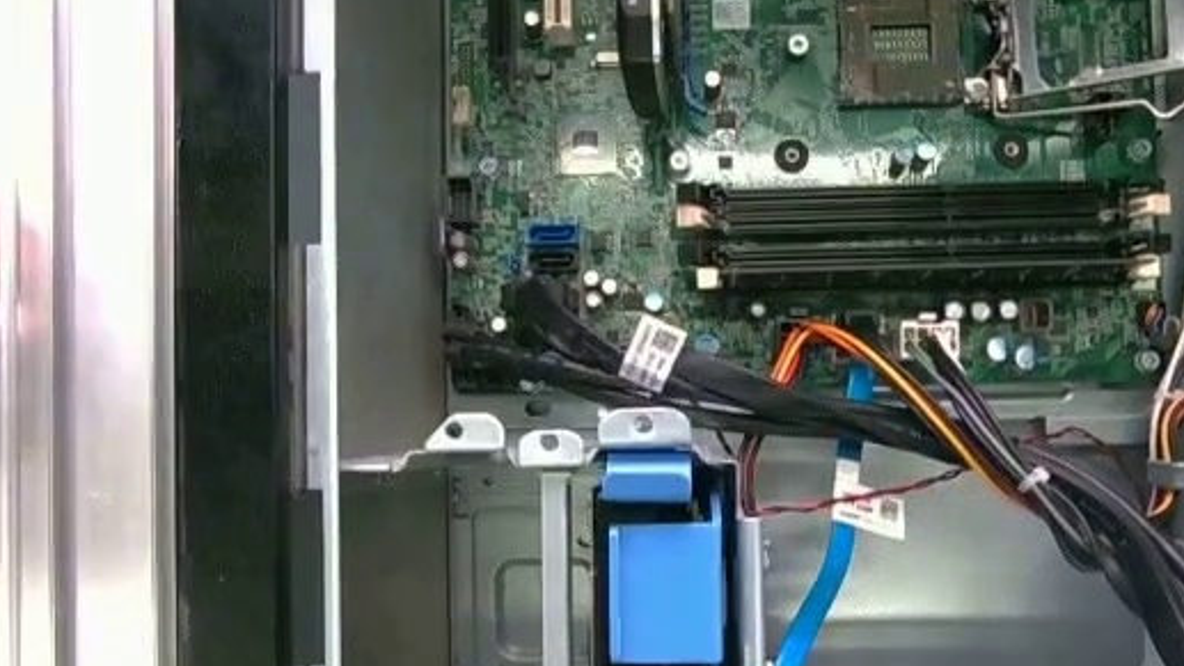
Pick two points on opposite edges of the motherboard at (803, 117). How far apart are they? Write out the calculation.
True size ≈ 23.8 cm
Opposite edges: (452, 117), (1153, 117)
Size in the image = 1153 − 452 = 701 px
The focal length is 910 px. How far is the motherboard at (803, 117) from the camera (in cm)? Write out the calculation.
Distance from the camera = focal length × true size / size in the image = 910 × 23.8 / 701 = 30.9 cm
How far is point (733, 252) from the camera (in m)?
0.301
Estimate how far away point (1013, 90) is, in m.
0.306
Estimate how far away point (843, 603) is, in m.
0.324
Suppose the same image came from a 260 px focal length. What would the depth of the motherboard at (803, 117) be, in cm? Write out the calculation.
Distance from the camera = focal length × true size / size in the image = 260 × 23.8 / 701 = 8.8 cm
